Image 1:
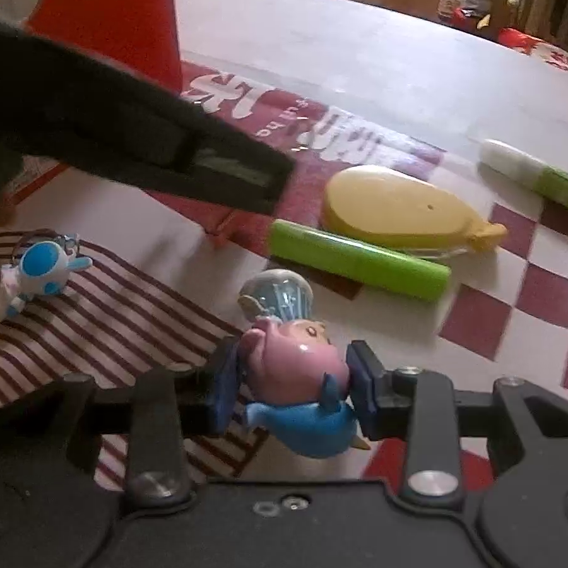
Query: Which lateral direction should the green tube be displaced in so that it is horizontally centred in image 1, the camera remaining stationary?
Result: Left
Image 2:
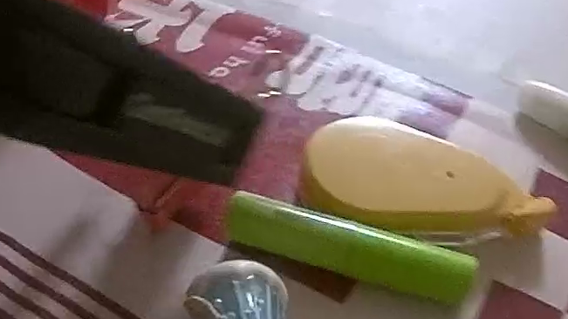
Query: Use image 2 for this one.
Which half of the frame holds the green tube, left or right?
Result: Right
